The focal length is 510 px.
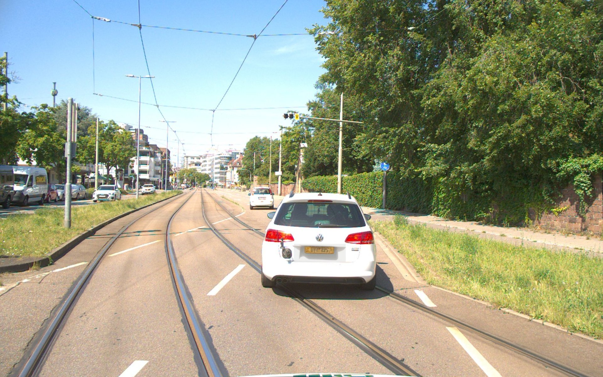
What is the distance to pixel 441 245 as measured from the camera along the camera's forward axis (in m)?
12.5

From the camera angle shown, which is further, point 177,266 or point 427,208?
point 427,208

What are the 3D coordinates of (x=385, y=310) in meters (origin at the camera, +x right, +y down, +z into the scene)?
(1.04, 1.55, 6.61)

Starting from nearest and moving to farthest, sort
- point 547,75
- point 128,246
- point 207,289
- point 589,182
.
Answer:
point 207,289, point 128,246, point 589,182, point 547,75

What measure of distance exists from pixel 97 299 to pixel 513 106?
15699mm

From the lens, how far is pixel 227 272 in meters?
9.44

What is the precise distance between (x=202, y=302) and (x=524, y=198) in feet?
53.6

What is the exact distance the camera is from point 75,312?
248 inches

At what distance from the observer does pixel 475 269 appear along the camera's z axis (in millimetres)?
9453

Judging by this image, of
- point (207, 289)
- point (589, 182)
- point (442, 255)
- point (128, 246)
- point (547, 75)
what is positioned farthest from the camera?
point (547, 75)

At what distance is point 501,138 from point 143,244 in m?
13.0

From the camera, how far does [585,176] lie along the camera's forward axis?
17.0 m

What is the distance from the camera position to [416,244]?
13.8 metres

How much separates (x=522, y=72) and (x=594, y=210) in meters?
5.91

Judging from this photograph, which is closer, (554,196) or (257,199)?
(554,196)

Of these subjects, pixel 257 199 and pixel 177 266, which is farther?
pixel 257 199

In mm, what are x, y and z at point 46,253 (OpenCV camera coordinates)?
(-5177, 1299, 10114)

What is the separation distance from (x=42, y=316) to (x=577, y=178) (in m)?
16.5

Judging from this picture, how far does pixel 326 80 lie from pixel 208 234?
38.4 feet

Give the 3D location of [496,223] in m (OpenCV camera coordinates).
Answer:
(8.18, 1.57, 21.86)

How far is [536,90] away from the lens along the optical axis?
18.0 metres

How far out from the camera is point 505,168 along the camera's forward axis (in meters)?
20.6

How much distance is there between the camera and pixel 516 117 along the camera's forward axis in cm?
1811
